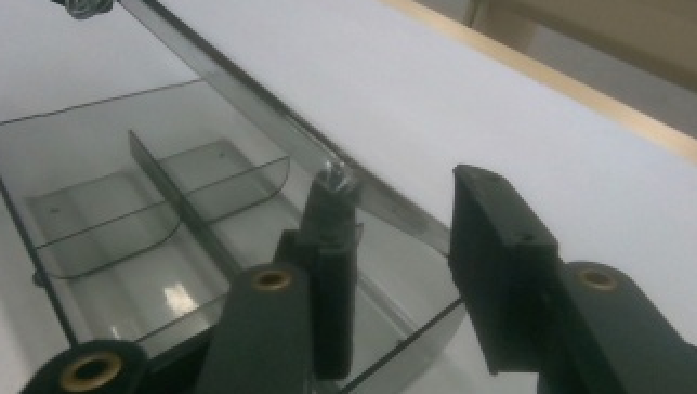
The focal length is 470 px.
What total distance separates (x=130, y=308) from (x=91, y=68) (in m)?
0.213

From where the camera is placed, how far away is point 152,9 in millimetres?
185

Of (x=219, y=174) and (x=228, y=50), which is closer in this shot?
(x=219, y=174)

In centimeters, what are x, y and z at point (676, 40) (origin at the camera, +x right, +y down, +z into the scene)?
(99.7, -47.7, 136.7)

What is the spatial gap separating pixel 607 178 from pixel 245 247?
9.97 inches

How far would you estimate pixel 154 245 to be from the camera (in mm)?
224

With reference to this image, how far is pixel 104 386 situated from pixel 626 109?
0.526 m

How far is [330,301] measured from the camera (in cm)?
7.7

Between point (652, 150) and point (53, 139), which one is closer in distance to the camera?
point (53, 139)

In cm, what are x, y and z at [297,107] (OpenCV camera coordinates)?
(-3.6, -6.4, 33.3)

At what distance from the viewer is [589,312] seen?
2.44 inches

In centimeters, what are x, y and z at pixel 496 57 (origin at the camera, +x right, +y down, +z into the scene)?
(16.4, -15.5, 50.9)

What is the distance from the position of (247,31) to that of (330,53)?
7.7 cm

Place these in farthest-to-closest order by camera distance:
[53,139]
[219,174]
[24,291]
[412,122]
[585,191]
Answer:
[412,122], [585,191], [219,174], [53,139], [24,291]

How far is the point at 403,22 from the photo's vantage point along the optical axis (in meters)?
0.484

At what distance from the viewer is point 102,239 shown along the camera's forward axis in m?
0.204

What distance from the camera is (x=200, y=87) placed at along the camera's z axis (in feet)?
0.845

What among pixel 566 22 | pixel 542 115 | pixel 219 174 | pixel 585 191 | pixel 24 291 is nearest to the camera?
pixel 24 291

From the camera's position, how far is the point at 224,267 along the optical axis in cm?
20.6

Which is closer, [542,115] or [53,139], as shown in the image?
[53,139]

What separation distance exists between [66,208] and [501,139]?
27.8cm

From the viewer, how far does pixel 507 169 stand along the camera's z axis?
314 mm
